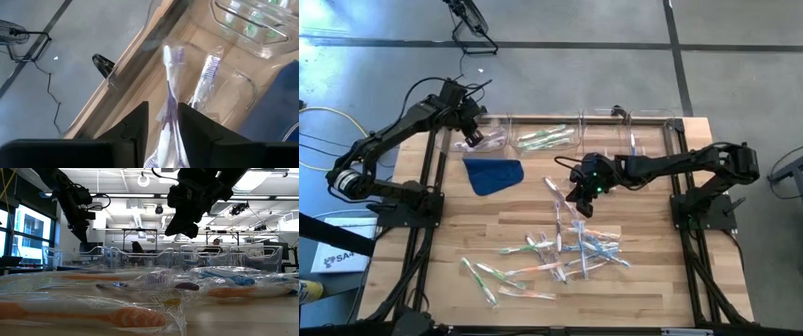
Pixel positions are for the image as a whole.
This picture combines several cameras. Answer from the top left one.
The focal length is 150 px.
**Question:** Report fingertip-to-purple toothbrush at pixel (169, 101) range.
Options: 10 centimeters | 6 centimeters | 4 centimeters
**Answer:** 10 centimeters

